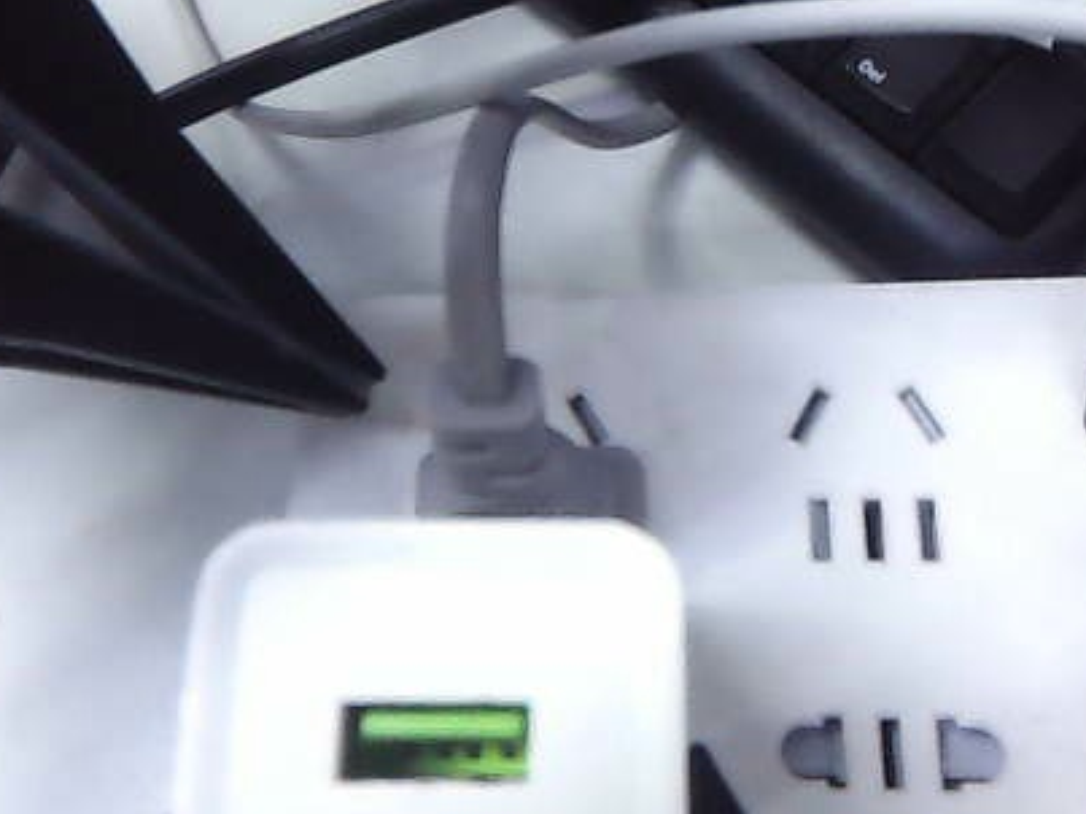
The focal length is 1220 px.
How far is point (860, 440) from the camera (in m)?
0.15
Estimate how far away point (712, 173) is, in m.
0.21
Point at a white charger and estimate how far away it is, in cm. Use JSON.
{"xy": [419, 745], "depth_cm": 7.7}
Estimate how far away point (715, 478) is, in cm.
15.3
